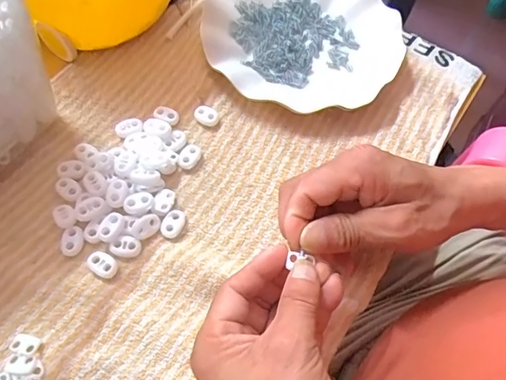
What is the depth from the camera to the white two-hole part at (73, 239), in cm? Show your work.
Edges: (72, 226), (72, 256)
True span parallel to the image plane ≈ 2.2 cm
Apparent span = 256 - 226 = 30 px
Focal length ≈ 440 px
Distance = focal length * true span / apparent span = 440 * 2.2 / 30 = 32.3 cm
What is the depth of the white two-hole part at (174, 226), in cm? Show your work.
Edges: (180, 210), (166, 238)
True span parallel to the image plane ≈ 2.3 cm
Apparent span = sqrt((180 - 166)^2 + (238 - 210)^2) = 31 px
Distance = focal length * true span / apparent span = 440 * 2.3 / 31 = 32.6 cm
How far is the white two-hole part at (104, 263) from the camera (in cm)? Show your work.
Edges: (88, 256), (116, 273)
True span parallel to the image plane ≈ 2.3 cm
Apparent span = sqrt((116 - 88)^2 + (273 - 256)^2) = 33 px
Distance = focal length * true span / apparent span = 440 * 2.3 / 33 = 30.7 cm
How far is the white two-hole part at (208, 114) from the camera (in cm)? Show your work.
Edges: (193, 116), (219, 116)
True span parallel to the image plane ≈ 2.2 cm
Apparent span = 219 - 193 = 26 px
Distance = focal length * true span / apparent span = 440 * 2.2 / 26 = 37.2 cm
